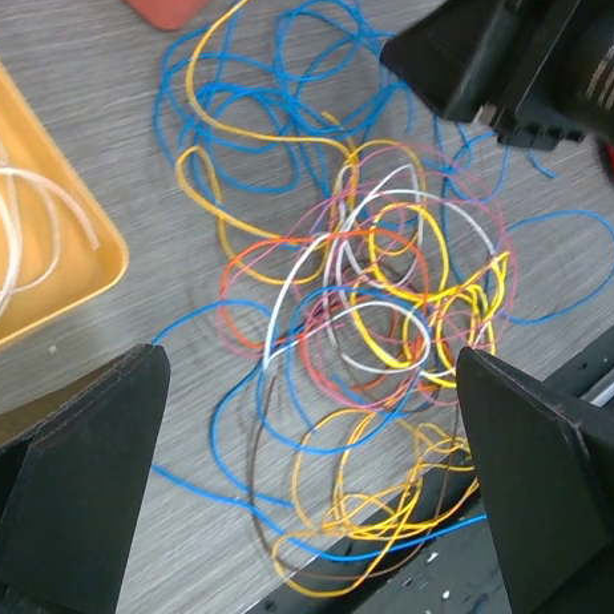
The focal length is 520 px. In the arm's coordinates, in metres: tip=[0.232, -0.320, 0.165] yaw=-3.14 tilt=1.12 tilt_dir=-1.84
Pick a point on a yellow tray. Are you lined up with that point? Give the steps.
Yellow tray: pixel (92, 258)
Where the gripper would land if lowered straight down: (180, 373)
Offset right in the image ≈ -0.048 m
Offset up in the image ≈ 0.055 m
Image right, in the arm's axes = (cos(yaw), sin(yaw)) = (cos(-3.14), sin(-3.14)) = (-1.000, -0.002)
Image up, in the arm's axes = (-sin(yaw), cos(yaw)) = (0.002, -1.000)
Move = offset right × image right + offset up × image up = -0.048 × (-1.000, -0.002) + 0.055 × (0.002, -1.000) = (0.048, -0.055) m
Target = tip + move = (0.232, -0.320) + (0.048, -0.055) = (0.280, -0.375) m
Distance to move = √(0.048² + (-0.055)²) = 0.073 m
Lined up (within 0.02 m)? 0.073 ≥ 0.02, so no
